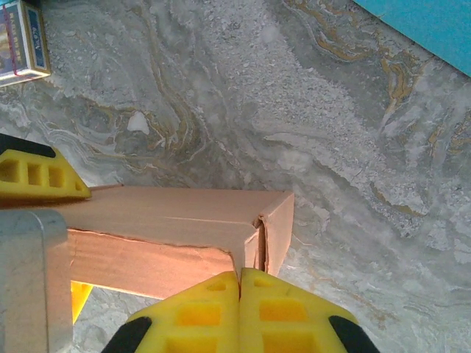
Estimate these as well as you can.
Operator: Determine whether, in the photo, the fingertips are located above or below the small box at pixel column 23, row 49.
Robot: In the photo, the fingertips are below the small box at pixel column 23, row 49.
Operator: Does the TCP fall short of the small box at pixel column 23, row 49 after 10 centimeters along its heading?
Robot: Yes
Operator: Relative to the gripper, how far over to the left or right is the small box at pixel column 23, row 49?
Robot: About 184 millimeters left.
